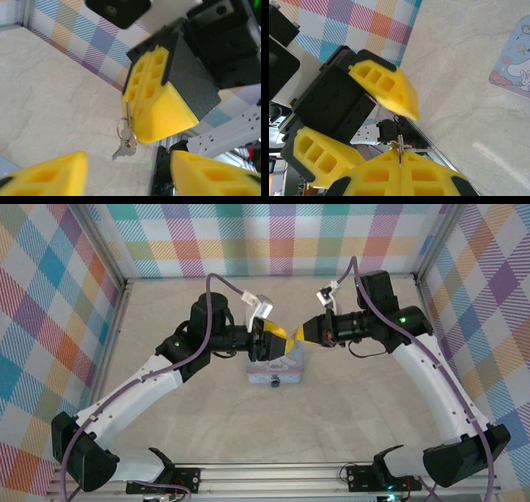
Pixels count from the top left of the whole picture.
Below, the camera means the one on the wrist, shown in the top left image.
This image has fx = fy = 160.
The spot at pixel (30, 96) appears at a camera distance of 0.467 meters.
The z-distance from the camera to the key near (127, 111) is 0.103 meters.
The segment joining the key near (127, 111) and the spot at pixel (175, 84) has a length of 0.034 meters.
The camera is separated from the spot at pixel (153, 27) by 0.143 meters.
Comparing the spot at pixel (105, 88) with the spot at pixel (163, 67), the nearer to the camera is the spot at pixel (163, 67).
